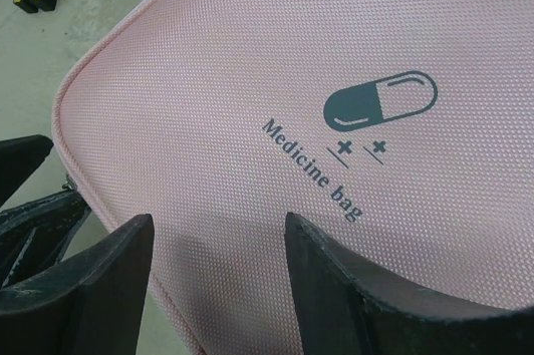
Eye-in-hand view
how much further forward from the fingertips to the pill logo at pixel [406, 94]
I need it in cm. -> 3.1 cm from the fingertips.
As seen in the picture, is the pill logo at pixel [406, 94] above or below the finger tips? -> In the picture, the pill logo at pixel [406, 94] is above the finger tips.
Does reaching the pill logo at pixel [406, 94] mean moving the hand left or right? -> Right.
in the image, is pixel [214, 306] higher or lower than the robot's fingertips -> In the image, pixel [214, 306] appears lower than the robot's fingertips.
